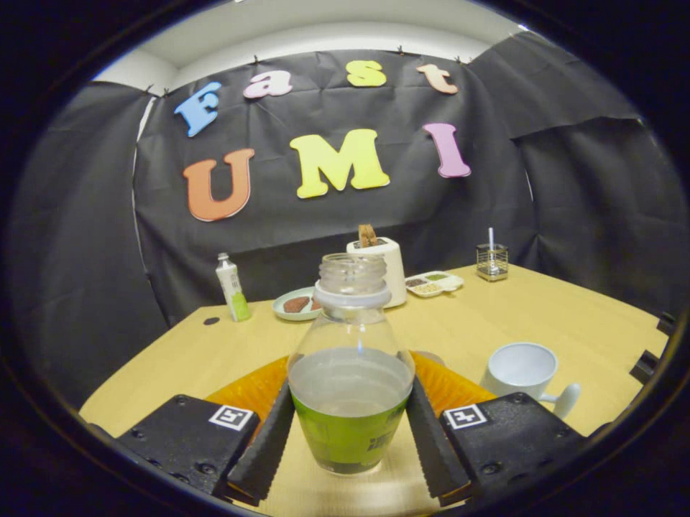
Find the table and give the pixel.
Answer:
[576, 323]

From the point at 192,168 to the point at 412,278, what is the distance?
99.5 centimetres

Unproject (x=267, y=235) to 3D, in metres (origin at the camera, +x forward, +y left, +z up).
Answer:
(0.785, 0.273, 0.092)

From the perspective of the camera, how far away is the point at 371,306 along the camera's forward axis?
9.9 cm

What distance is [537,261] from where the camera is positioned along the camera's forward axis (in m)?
0.84

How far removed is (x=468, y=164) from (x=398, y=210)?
408 millimetres

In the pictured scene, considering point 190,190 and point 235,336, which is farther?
point 190,190

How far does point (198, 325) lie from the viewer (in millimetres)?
590

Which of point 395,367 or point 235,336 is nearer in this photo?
point 395,367

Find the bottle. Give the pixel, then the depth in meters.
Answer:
(349, 373), 0.090 meters

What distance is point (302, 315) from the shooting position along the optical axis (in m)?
0.56

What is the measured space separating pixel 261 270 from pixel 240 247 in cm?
12.5

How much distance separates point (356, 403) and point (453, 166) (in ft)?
3.15

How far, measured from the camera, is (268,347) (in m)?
0.43

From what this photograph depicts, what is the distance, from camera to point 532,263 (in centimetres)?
84.0

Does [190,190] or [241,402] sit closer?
[241,402]

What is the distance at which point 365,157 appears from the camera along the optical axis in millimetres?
773

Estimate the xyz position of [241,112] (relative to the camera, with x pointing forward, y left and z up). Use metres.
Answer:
(0.716, 0.449, 0.721)

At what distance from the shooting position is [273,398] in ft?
0.28
